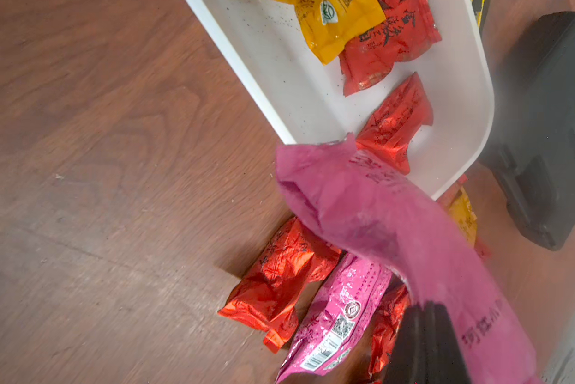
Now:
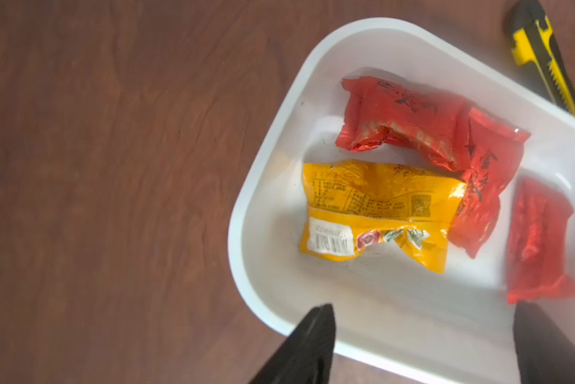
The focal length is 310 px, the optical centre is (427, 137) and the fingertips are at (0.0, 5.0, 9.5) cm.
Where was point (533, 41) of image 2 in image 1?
out of view
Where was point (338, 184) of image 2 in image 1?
out of view
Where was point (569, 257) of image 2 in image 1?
[410, 151]
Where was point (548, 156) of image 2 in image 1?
[439, 71]
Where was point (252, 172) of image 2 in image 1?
out of view
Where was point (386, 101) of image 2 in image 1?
out of view
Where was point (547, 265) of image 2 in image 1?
[396, 137]
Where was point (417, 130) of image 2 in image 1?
out of view
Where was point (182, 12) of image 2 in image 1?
out of view
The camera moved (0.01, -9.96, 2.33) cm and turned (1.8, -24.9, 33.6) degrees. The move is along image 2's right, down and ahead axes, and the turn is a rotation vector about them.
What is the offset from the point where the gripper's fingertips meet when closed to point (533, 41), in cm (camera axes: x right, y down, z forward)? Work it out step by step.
Match in image 1: out of view, so can't triangulate
Depth ≈ 25.7 cm
Right of the camera ≈ 8.8 cm
Down from the camera ≈ -7.4 cm
Offset = (right, down, depth) − fingertips = (8.8, -7.4, 25.7) − (0.0, 5.0, 9.5) = (8.8, -12.4, 16.2) cm
If I closed now, would that point be between the fingertips? no
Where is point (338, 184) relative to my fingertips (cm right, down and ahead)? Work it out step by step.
Match in image 1: out of view, so can't triangulate
Depth ≈ 19.4 cm
Right of the camera ≈ -5.5 cm
Down from the camera ≈ 2.7 cm
Offset = (right, down, depth) − fingertips = (-5.5, 2.7, 19.4) − (0.0, 5.0, 9.5) = (-5.5, -2.3, 9.9) cm
If I closed now, would that point be between the fingertips? no
